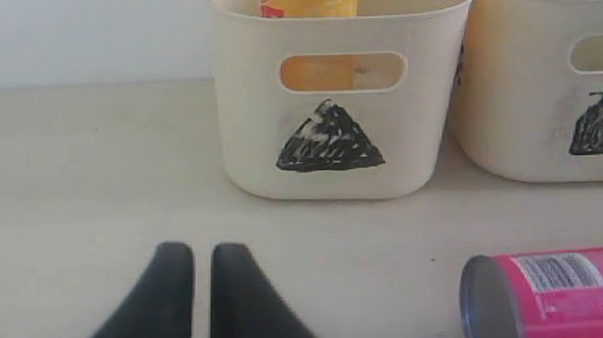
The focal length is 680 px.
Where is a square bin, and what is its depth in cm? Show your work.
Position in the image: (354, 133)
Endpoints: (215, 71), (456, 60)
Size in pixels = sqrt((456 - 215)^2 + (71 - 60)^2) = 241 px
True size: about 15.8 cm
Distance from the camera = focal length * true size / size in pixels = 680 * 15.8 / 241 = 44.6 cm
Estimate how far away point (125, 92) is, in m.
0.68
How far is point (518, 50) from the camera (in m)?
0.45
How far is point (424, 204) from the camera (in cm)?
48.4
